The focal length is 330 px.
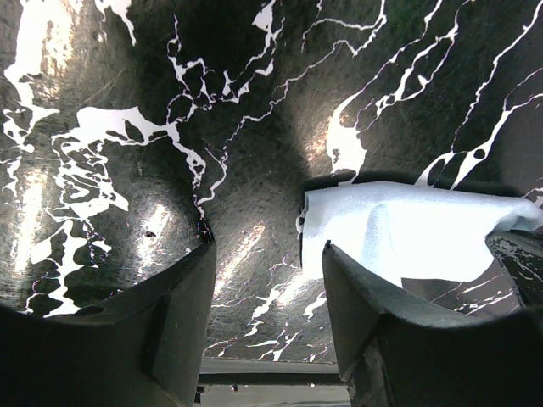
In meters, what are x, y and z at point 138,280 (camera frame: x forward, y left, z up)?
(0.155, 0.063, -0.035)

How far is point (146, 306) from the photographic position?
76mm

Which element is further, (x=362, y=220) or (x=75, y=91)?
(x=362, y=220)

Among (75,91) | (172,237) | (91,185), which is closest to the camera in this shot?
(75,91)

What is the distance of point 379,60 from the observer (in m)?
0.104

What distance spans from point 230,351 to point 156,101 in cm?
18.2

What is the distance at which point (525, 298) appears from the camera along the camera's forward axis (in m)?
0.168

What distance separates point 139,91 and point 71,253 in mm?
79

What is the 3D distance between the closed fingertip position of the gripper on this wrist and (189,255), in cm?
3.9

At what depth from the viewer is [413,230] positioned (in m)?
0.163

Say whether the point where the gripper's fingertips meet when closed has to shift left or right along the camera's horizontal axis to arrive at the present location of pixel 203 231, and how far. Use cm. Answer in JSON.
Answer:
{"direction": "left", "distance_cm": 2.8}

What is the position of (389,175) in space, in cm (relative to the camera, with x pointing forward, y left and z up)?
(14.0, -4.9, 1.3)

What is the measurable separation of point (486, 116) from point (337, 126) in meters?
0.062

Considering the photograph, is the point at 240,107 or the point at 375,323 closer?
the point at 375,323

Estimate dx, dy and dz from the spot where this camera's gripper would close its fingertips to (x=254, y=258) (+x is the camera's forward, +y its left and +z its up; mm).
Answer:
(12, 7, -6)

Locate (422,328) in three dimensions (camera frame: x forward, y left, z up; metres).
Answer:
(0.054, -0.024, -0.020)

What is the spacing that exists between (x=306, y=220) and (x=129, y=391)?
9.6 cm

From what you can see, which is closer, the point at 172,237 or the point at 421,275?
the point at 172,237

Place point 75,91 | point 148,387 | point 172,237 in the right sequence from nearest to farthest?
1. point 148,387
2. point 75,91
3. point 172,237

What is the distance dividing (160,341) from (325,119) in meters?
0.085

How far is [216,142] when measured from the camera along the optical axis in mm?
113

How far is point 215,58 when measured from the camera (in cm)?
9.4

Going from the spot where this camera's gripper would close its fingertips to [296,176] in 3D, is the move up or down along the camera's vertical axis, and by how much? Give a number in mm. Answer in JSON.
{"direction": "up", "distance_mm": 31}

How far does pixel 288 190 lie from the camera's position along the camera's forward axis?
135 millimetres

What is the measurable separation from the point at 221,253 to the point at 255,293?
41mm

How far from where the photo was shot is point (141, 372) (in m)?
0.066

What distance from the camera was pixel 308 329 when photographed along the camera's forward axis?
0.227 m
